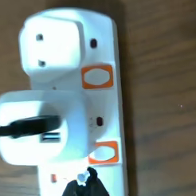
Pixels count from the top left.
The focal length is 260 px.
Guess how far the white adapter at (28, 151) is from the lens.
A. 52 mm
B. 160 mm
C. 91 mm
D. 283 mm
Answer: B
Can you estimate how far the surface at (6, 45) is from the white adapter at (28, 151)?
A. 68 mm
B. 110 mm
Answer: B
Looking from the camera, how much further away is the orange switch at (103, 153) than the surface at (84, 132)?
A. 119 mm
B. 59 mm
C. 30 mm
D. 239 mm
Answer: C
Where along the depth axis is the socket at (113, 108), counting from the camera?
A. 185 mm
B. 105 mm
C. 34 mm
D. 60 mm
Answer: A
